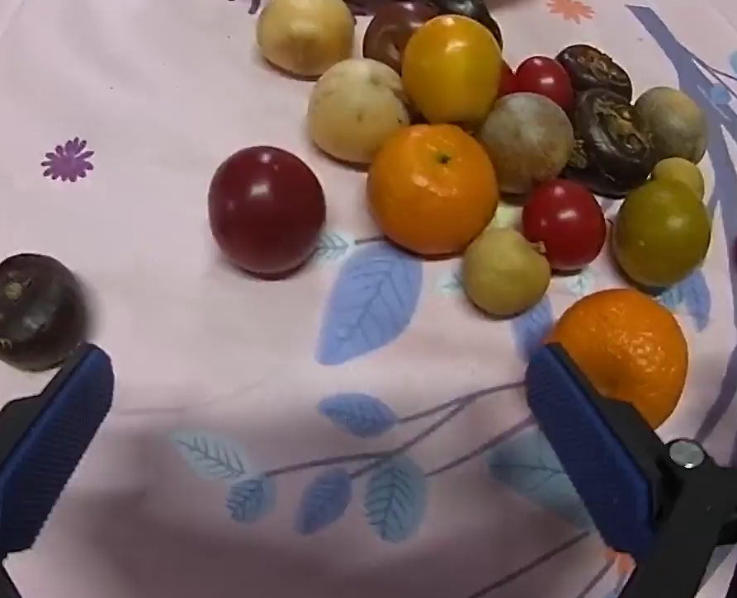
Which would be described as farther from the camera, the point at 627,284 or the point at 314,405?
the point at 627,284

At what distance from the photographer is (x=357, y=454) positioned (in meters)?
0.15

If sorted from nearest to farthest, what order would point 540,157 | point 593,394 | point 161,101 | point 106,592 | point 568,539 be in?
point 593,394
point 106,592
point 568,539
point 540,157
point 161,101

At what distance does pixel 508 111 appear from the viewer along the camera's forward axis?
176 millimetres

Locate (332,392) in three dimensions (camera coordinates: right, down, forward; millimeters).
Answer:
(-11, 29, 157)

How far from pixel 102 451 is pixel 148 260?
0.229 feet

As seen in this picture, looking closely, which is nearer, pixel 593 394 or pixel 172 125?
pixel 593 394

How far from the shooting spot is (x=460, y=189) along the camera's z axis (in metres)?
0.16

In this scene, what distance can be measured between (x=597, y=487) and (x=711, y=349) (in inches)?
5.52

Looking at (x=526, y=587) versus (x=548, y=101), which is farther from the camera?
(x=548, y=101)

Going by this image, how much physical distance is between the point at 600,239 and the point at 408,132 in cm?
8.1

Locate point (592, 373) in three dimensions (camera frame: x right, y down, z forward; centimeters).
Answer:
(6.4, 2.3, 13.5)

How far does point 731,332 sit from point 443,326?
0.448 feet

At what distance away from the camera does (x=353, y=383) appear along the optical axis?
6.24 inches

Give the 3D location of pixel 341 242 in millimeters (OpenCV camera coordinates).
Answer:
(-10, -20, 181)

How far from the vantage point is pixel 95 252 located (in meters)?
0.17

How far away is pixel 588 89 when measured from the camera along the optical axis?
0.20m

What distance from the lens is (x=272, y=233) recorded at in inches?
5.92

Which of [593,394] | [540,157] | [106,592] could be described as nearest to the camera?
[593,394]

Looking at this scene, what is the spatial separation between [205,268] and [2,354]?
77 millimetres

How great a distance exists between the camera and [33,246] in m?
0.16

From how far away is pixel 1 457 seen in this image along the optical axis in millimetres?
65
